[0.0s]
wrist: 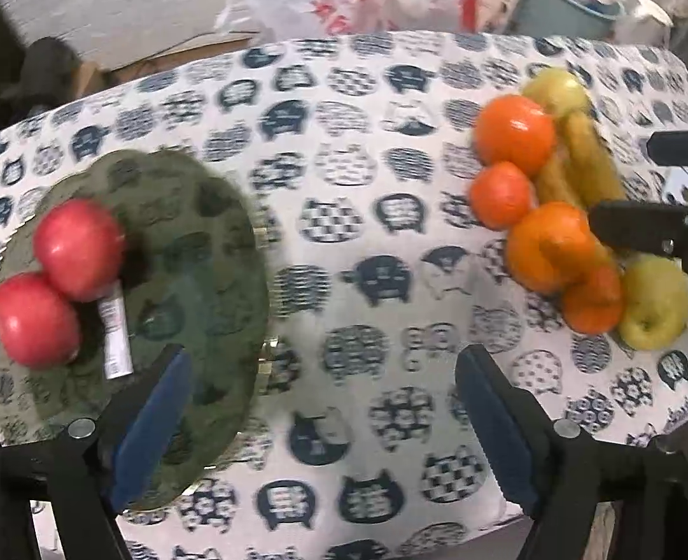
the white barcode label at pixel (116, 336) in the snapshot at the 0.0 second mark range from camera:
25 cm
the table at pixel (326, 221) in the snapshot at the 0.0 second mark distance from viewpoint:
25 cm
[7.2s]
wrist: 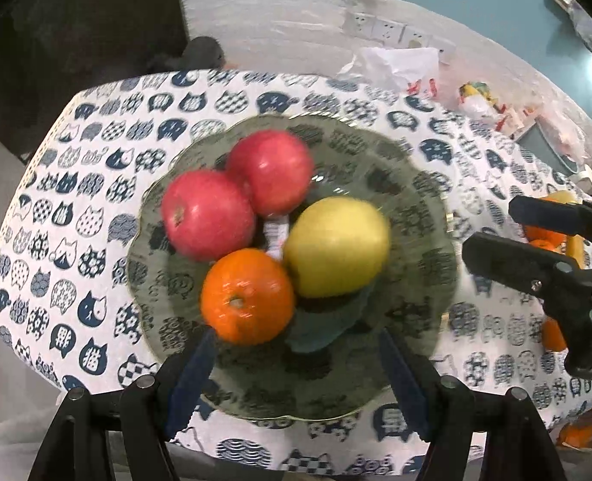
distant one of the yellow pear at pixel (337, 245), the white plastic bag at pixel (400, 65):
The white plastic bag
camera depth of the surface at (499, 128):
52 cm
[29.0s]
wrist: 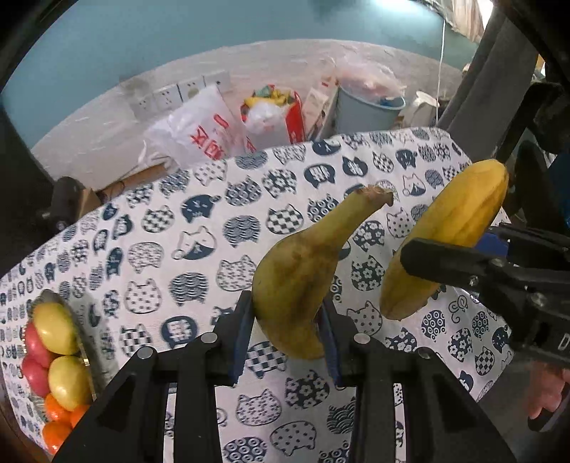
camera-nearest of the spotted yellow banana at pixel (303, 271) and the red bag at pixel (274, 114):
The spotted yellow banana
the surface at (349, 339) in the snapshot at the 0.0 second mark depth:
23 cm
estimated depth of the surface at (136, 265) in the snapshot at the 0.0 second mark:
27 cm
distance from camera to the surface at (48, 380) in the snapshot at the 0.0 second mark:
23 cm
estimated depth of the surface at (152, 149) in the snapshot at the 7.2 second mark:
27 cm
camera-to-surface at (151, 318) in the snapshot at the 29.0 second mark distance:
18 cm
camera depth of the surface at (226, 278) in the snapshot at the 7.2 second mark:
15 cm
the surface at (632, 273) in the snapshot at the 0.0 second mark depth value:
22 cm
